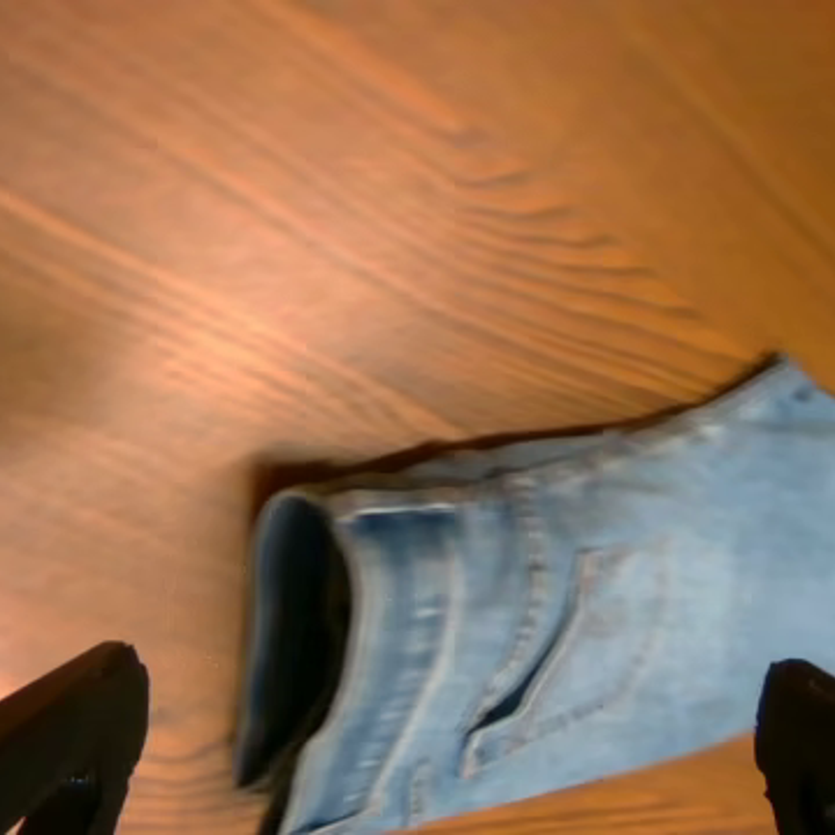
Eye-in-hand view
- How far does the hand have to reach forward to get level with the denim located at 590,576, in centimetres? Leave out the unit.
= 23.6
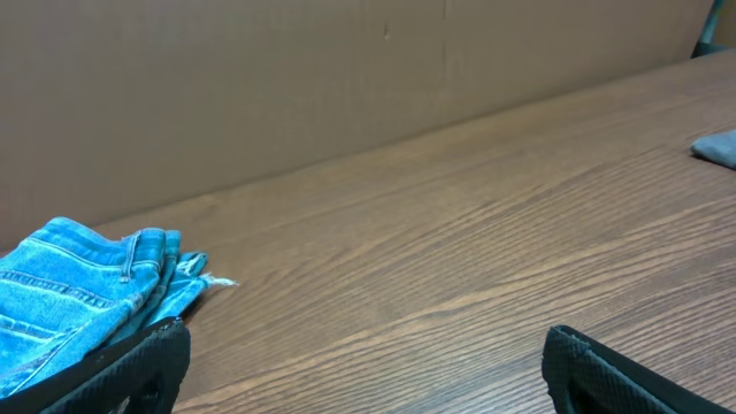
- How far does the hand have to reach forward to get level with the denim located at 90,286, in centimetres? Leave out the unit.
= 20.4
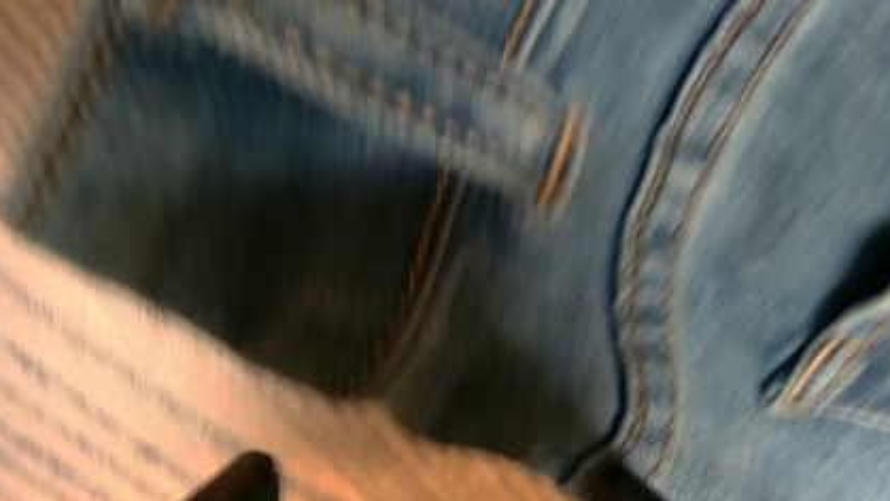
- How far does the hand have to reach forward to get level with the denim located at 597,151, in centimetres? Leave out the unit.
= 2.0
